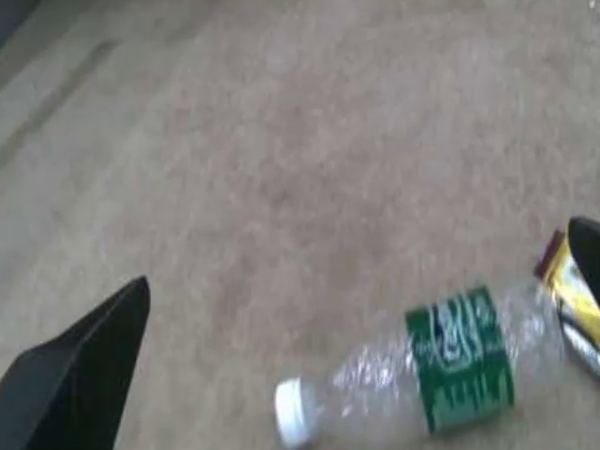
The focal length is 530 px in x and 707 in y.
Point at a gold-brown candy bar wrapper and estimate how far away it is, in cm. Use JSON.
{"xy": [588, 333], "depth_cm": 33.9}
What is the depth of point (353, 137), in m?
0.548
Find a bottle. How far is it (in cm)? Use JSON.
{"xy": [462, 358], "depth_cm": 30.3}
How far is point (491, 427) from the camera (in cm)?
33.2
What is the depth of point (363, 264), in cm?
43.8
